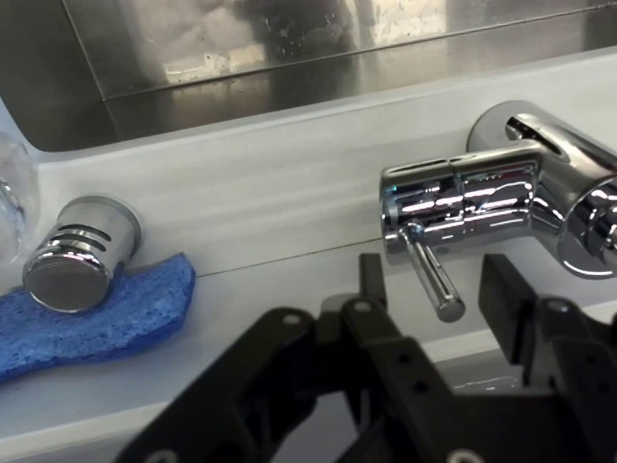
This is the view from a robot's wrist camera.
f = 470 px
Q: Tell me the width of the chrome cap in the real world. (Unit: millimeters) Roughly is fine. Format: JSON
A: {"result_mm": 38}
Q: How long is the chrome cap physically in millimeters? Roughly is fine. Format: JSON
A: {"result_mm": 67}
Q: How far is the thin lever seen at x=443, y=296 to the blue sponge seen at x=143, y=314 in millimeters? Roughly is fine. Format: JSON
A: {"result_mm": 152}
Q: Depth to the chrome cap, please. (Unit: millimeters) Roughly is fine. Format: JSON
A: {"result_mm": 229}
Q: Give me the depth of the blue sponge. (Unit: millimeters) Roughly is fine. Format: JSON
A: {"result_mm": 235}
